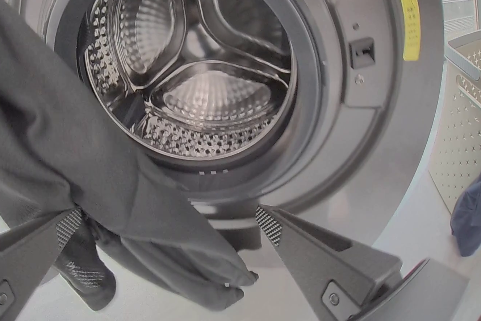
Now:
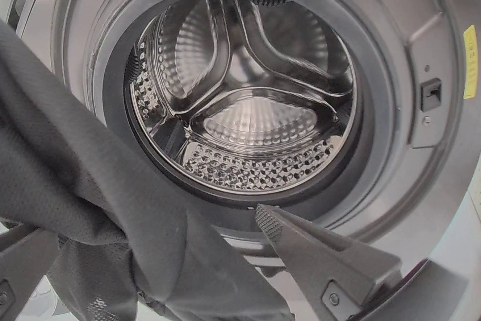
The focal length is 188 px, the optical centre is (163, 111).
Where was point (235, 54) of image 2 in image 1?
[193, 30]
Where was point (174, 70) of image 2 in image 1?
[135, 46]
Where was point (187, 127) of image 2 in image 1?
[148, 102]
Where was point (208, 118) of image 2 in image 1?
[167, 92]
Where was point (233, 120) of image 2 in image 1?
[193, 96]
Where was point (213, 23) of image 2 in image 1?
[171, 0]
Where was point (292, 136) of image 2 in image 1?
[248, 111]
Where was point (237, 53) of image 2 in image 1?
[195, 30]
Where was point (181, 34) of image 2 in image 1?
[143, 10]
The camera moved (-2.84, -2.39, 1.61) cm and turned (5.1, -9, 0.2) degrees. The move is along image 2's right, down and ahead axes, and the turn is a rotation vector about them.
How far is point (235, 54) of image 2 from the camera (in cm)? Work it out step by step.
Same point in image 1: (193, 30)
Lens distortion: too large to triangulate
Depth ≈ 38.6 cm
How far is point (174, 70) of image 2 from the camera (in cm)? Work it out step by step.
Same point in image 1: (135, 46)
Lens distortion: small
Corrected for the turn = (135, 46) rotated by (-5.1, 9, -0.2) degrees = (165, 65)
Parallax in x = 165 − 174 = -9 px, too small to triangulate
Depth ≈ 49.4 cm
